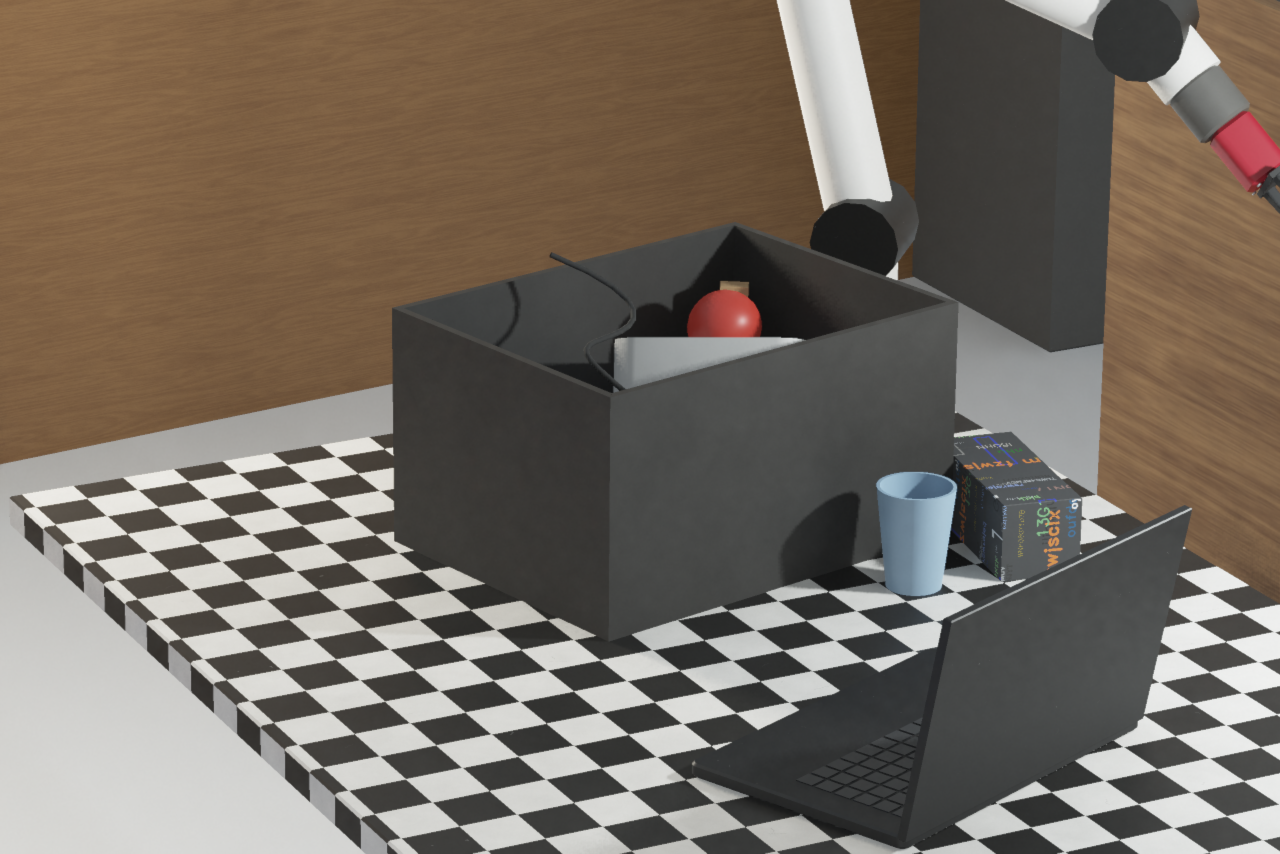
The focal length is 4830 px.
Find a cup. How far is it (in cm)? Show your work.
Pixel: (915, 530)
Endpoints: (916, 472), (916, 595)
Size in pixels = 595 − 472 = 123 px
Actual size ≈ 11.0 cm
Distance = focal length × actual size / size in pixels = 4830 × 11.0 / 123 = 432.0 cm
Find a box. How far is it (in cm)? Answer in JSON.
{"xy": [1012, 507], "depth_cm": 421.1}
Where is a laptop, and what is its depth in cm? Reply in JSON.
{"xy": [985, 704], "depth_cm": 371.1}
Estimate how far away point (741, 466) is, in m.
4.144
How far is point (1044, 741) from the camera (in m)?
3.814
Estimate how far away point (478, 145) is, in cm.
716.4
